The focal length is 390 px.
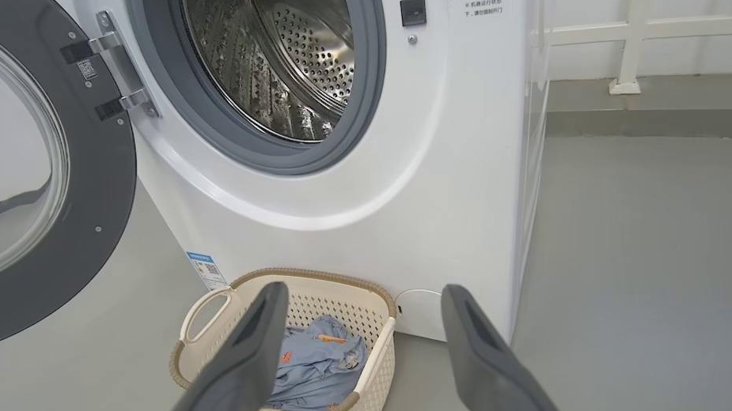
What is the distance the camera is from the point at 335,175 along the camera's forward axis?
476 mm

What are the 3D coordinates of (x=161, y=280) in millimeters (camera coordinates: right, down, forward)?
(-447, 164, 837)

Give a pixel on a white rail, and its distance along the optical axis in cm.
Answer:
(701,26), 89.6 cm

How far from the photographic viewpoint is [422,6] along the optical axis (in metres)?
0.33

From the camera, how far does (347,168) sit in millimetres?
462

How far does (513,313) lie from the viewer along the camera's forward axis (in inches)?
18.63

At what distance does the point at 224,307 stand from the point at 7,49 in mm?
388

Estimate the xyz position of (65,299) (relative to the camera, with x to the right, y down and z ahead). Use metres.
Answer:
(-0.401, 0.125, 0.497)

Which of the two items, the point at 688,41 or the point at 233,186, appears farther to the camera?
the point at 688,41

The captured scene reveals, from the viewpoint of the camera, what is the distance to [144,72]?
49.1cm

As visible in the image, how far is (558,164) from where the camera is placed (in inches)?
36.57

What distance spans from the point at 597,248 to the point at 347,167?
0.48 m

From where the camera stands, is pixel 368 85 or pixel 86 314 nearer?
pixel 368 85

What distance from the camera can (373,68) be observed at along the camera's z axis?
37.7 cm

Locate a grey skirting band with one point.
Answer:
(717, 97)

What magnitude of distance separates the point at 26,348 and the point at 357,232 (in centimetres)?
75.3

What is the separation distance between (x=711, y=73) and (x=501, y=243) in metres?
1.03

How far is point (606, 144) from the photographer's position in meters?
0.97

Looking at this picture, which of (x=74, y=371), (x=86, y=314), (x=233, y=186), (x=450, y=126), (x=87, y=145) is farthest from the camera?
(x=86, y=314)
